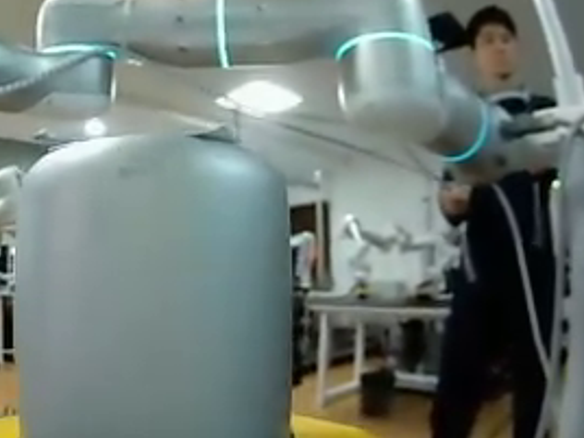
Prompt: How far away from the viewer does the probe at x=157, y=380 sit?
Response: 0.063 m.

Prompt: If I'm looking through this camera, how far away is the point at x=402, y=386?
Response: 3.354 m.

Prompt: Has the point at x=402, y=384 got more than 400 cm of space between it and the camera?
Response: No.

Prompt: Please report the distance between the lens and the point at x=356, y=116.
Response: 0.535 m.

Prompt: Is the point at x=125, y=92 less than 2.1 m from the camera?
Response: No.

